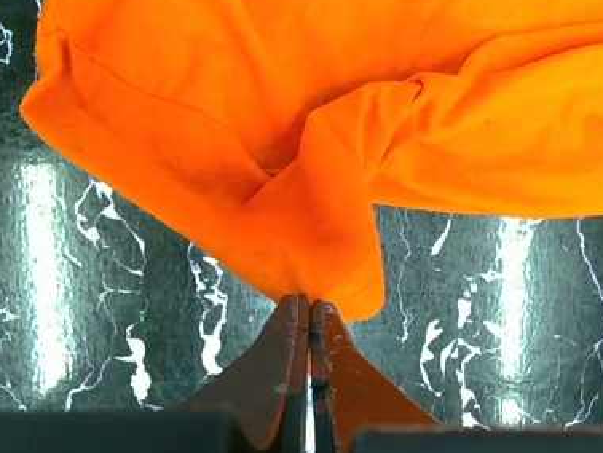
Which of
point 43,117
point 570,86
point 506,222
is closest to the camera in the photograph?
point 43,117

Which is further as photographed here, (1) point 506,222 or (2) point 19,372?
(1) point 506,222

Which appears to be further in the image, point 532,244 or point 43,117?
point 532,244

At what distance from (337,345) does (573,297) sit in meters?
0.24

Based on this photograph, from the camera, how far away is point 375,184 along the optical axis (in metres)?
0.27

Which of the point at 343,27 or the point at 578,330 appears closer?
the point at 343,27

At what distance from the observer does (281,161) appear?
266 millimetres

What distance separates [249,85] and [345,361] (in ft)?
0.60

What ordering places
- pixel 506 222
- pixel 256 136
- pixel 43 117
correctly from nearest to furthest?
pixel 43 117
pixel 256 136
pixel 506 222

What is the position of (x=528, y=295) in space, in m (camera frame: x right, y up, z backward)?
(0.115, -0.035, -0.311)

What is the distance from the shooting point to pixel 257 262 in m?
0.23

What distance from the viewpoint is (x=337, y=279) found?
22.8 cm

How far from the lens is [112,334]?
0.28 meters

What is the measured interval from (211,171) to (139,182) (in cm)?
2.9

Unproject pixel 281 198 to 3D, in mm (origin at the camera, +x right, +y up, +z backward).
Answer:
(-8, 11, -248)

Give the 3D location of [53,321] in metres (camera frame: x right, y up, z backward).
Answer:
(-0.107, -0.041, -0.271)

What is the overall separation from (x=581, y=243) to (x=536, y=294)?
35 mm

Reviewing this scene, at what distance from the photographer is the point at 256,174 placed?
258 millimetres

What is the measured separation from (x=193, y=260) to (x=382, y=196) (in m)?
0.09

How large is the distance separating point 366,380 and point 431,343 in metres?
0.22

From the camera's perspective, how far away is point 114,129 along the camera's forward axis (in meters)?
0.25

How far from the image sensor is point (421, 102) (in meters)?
0.27

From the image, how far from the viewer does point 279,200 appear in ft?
0.81
